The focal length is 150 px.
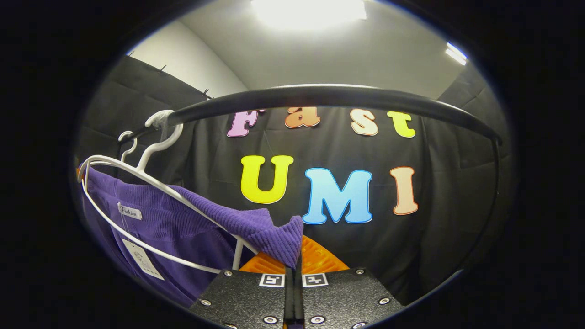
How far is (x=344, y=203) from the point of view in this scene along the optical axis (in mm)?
620

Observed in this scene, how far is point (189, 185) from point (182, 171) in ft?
0.421

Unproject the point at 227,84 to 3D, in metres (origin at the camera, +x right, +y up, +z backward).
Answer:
(-0.984, 1.521, -1.766)

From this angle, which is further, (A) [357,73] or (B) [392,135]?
(A) [357,73]

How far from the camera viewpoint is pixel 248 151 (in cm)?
83.2

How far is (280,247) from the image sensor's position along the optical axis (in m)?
0.096

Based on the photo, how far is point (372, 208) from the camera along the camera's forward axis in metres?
0.591

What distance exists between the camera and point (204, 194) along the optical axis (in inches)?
30.10

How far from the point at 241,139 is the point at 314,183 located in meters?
0.557

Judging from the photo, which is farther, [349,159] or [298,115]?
[298,115]

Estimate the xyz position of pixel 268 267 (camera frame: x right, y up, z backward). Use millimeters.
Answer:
(-15, -77, -79)

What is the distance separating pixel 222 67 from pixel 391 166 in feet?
8.512

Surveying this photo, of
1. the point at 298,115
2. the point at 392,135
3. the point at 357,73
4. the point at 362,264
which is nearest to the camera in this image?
the point at 362,264

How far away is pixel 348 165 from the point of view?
68.6cm

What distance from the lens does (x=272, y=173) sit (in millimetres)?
752

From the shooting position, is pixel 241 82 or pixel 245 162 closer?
pixel 245 162

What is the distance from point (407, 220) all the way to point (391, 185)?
24.0 cm

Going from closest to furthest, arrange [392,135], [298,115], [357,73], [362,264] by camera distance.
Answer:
[362,264]
[392,135]
[298,115]
[357,73]

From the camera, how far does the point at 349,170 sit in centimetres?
67.6

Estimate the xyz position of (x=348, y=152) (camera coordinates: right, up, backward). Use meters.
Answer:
(0.307, 0.100, -0.713)

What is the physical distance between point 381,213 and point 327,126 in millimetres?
617

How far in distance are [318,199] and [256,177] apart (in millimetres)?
352

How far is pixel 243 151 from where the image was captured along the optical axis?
84.2cm
